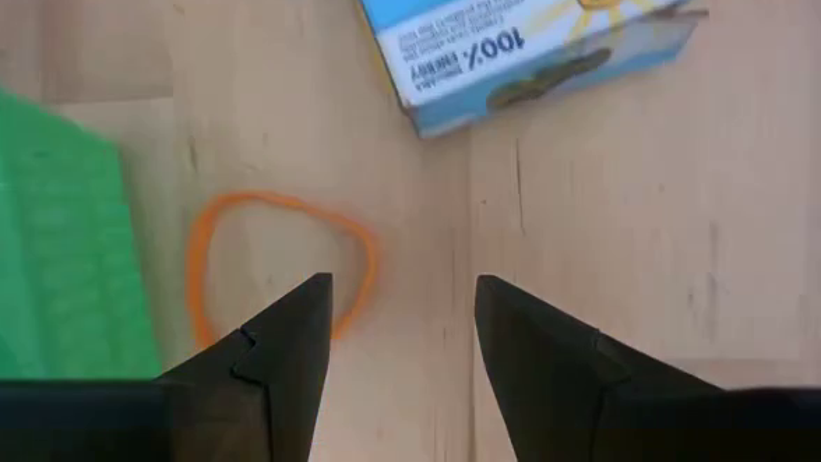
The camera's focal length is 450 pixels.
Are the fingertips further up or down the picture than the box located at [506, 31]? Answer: down
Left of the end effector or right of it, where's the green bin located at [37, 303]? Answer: left
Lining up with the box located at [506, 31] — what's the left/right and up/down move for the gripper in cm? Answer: right by 2.1 centimeters, up by 5.9 centimeters
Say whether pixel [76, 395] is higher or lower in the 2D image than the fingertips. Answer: lower
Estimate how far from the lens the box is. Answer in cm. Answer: around 10.5 centimeters
